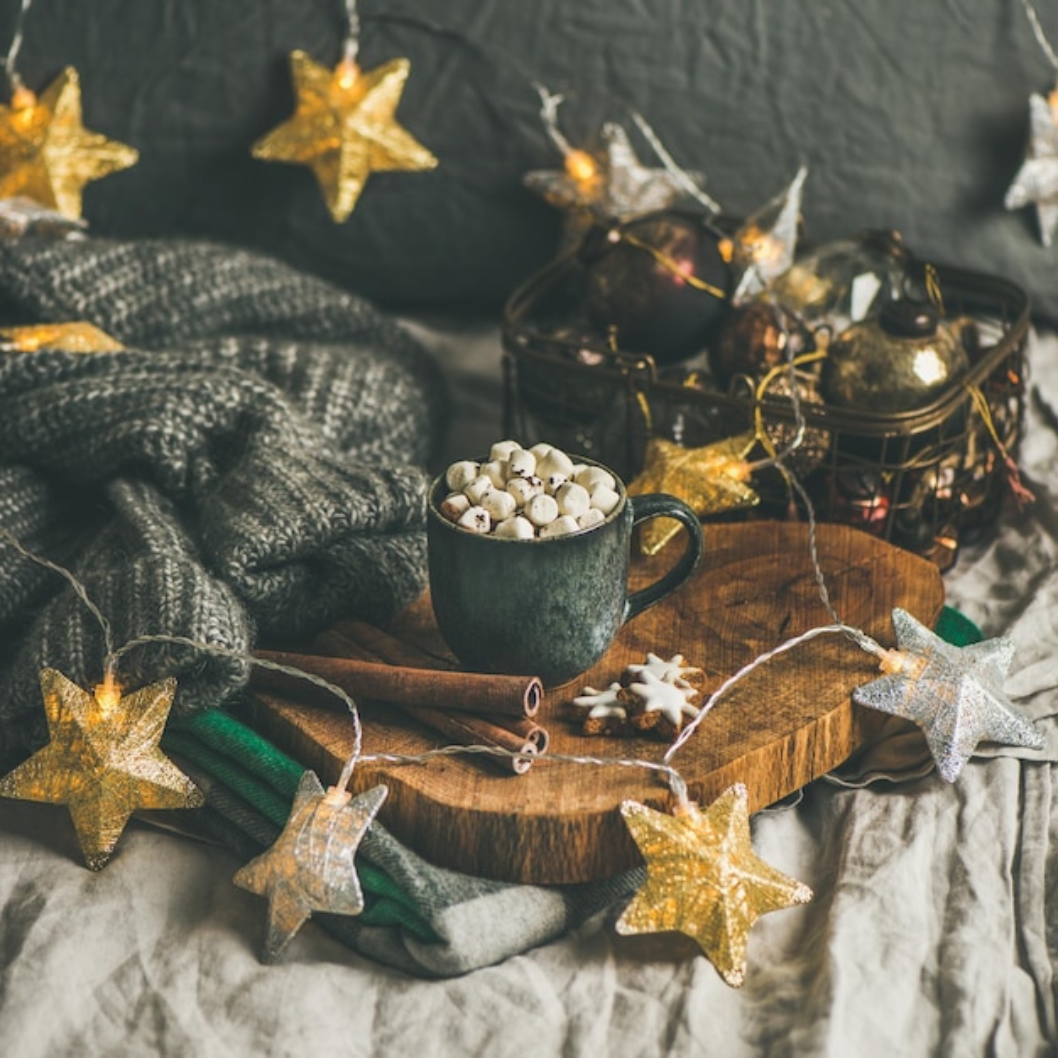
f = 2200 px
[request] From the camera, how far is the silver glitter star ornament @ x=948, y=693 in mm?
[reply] The depth is 906 millimetres.
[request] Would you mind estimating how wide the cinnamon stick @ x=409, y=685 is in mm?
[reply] That'd be about 14 millimetres.
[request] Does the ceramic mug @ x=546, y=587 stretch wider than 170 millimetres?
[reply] no
